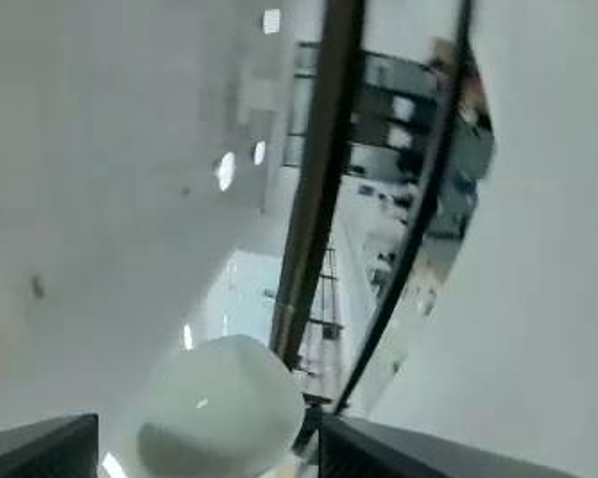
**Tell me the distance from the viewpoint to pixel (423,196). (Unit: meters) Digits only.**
0.520

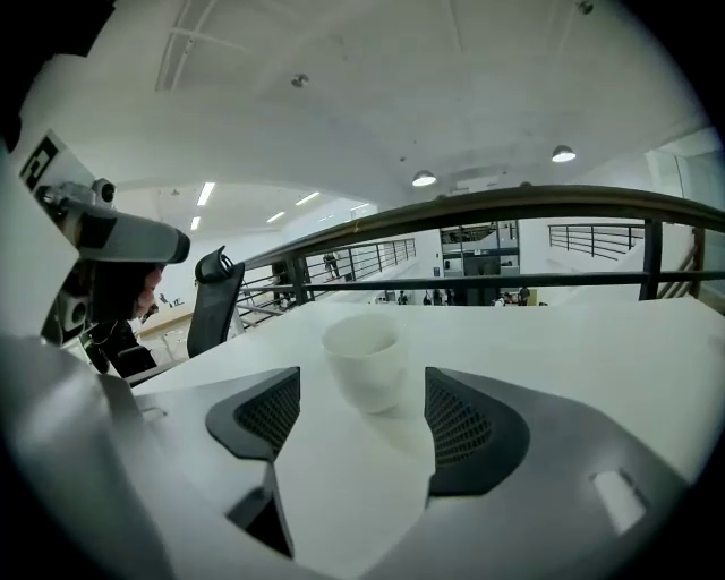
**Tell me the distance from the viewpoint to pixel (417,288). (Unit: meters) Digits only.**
0.534

